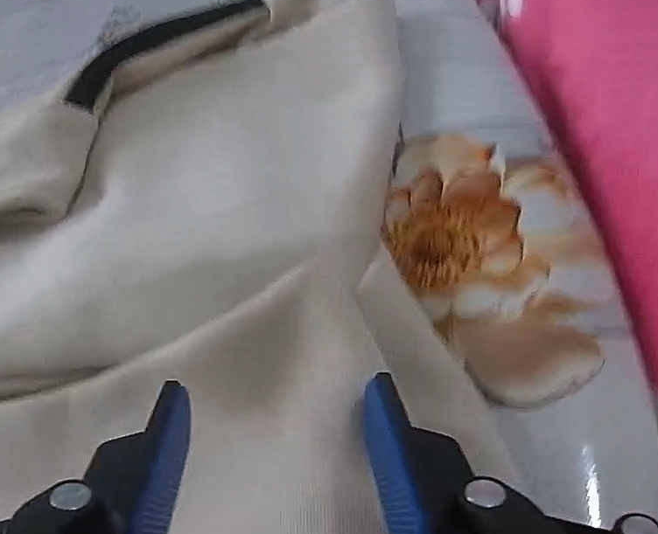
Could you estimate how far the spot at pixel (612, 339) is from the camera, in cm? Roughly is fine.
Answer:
Approximately 14 cm.
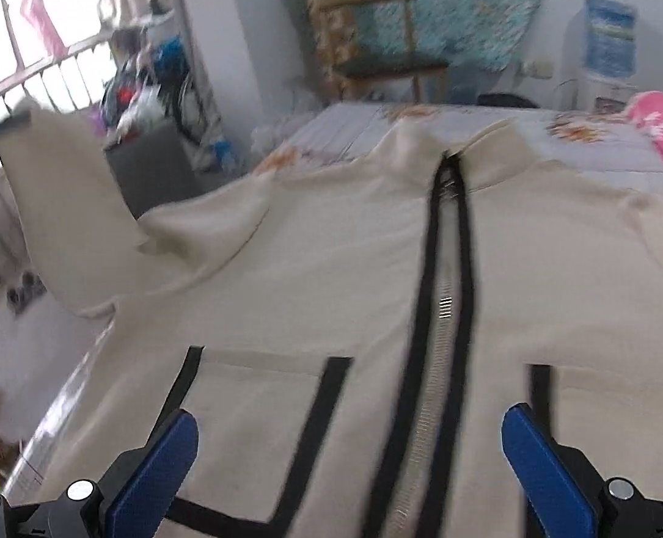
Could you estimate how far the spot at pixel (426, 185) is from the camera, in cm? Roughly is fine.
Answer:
Approximately 37 cm.
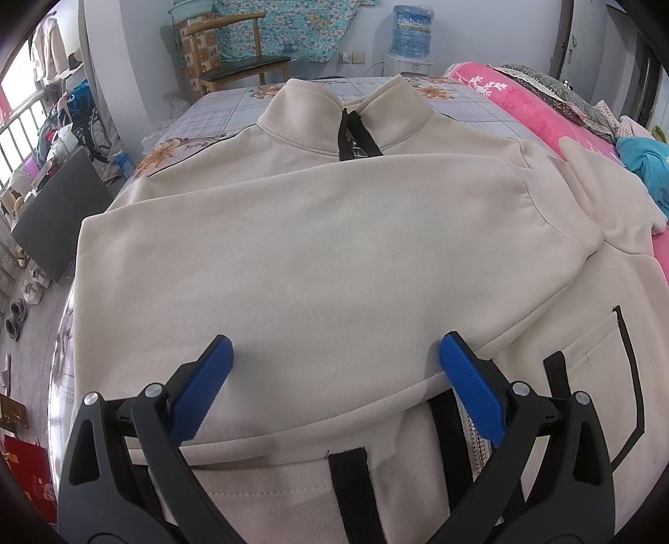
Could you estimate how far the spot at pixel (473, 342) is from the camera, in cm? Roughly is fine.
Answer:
Approximately 11 cm.
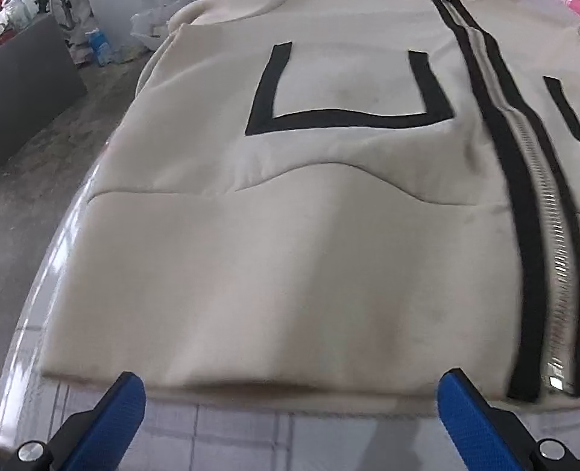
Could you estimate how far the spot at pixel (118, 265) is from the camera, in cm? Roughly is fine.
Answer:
Approximately 15 cm.
